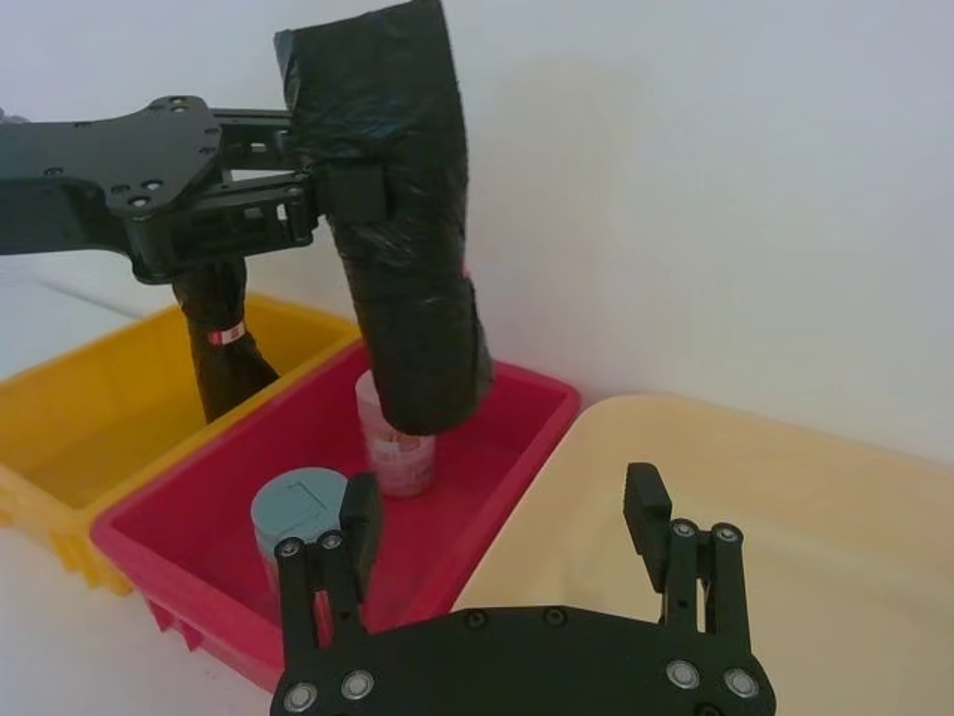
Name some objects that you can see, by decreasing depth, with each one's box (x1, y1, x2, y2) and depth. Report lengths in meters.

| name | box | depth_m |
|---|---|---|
| yellow plastic bin | [0, 294, 359, 594] | 0.447 |
| clear plastic cup | [355, 371, 435, 497] | 0.385 |
| red plastic bin | [92, 346, 580, 691] | 0.337 |
| container with grey lid | [250, 467, 347, 588] | 0.285 |

